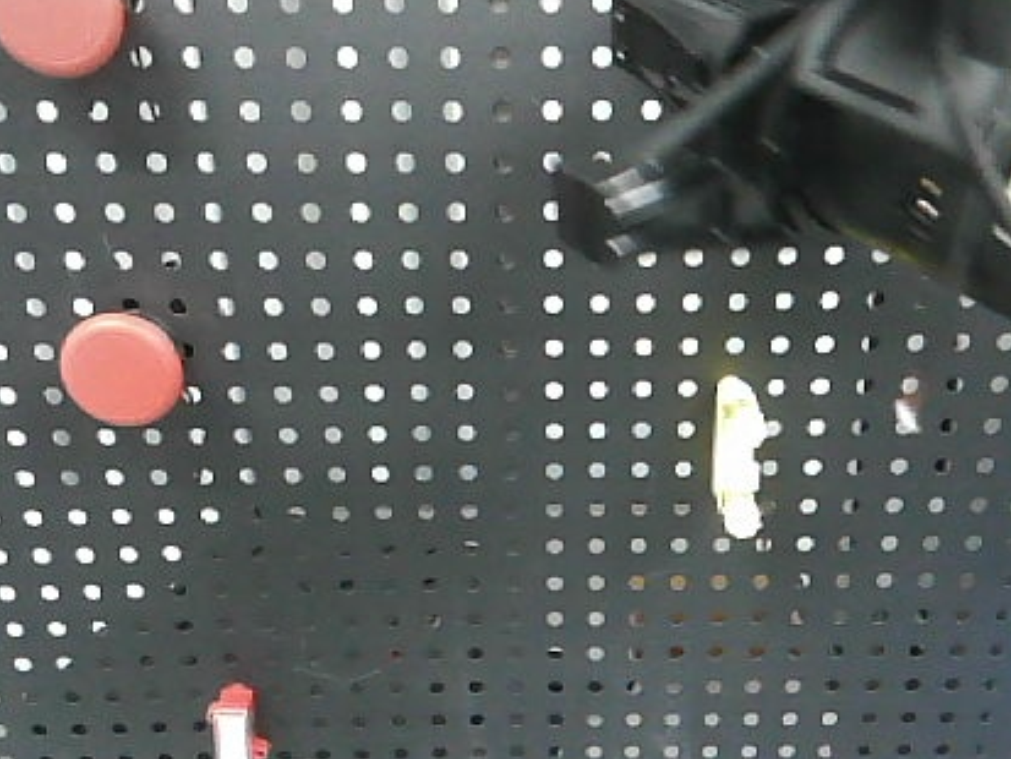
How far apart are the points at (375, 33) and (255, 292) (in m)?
0.093
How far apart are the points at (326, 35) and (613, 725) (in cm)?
27.5
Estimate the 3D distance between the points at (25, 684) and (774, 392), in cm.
31.1
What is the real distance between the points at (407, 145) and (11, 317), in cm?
14.9
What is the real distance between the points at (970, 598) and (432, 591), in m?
0.208
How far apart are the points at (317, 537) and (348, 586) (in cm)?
2.4
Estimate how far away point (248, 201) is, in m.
0.394
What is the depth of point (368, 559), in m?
0.454
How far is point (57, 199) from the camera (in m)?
0.393
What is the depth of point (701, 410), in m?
0.429
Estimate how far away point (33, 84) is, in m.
0.377
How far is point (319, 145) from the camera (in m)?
0.387
